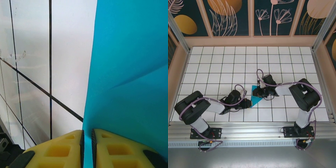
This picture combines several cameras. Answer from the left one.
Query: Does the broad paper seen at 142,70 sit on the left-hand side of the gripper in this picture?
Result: no
